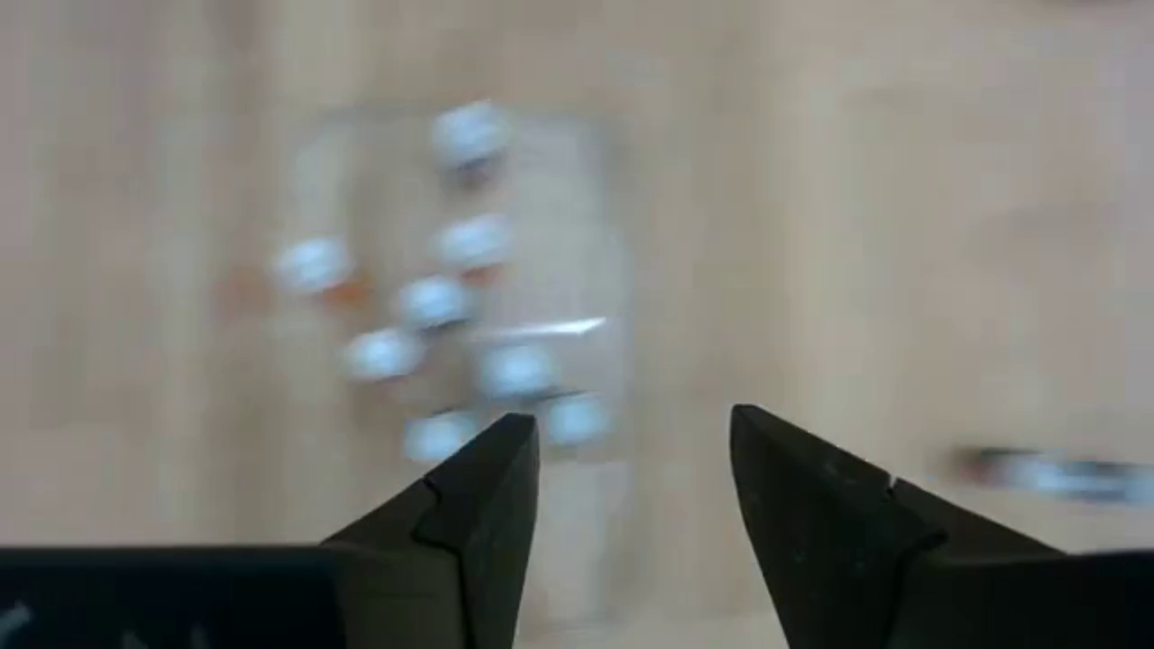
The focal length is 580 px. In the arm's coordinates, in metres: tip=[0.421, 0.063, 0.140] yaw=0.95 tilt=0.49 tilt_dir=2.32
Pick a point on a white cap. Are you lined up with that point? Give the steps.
White cap: pixel (383, 352)
Going straight down, the gripper lands at: (568, 410)
Gap right in the picture ~ -0.077 m
Gap up in the picture ~ 0.024 m
Picture right, in the arm's axes = (cos(yaw), sin(yaw)) = (cos(0.95), sin(0.95)) = (0.582, 0.813)
Picture up, in the arm's axes = (-sin(yaw), cos(yaw)) = (-0.813, 0.582)
Move = gap right * picture right + gap up * picture up = -0.077 * (0.582, 0.813) + 0.024 * (-0.813, 0.582) = (-0.064, -0.049) m
New position = tip + move = (0.421, 0.063) + (-0.064, -0.049) = (0.357, 0.014) m
Distance to move = sqrt((-0.064)**2 + (-0.049)**2) = 0.081 m
Lined up (within 0.02 m)? 0.081 >= 0.02, so no
